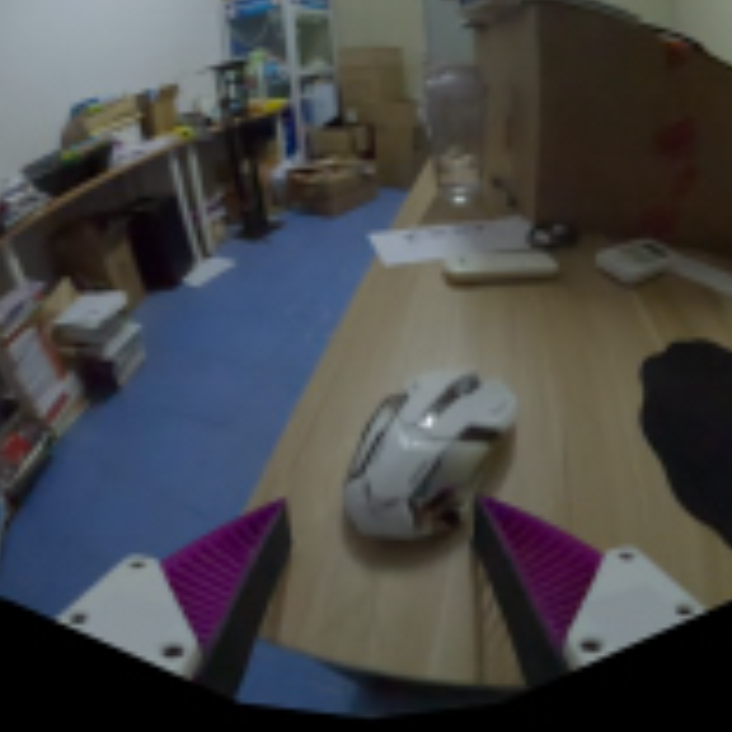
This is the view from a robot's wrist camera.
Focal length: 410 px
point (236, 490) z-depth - 41.7 inches
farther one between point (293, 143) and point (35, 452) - point (293, 143)
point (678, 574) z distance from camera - 5.8 inches
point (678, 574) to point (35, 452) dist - 62.6 inches
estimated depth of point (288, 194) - 107.9 inches
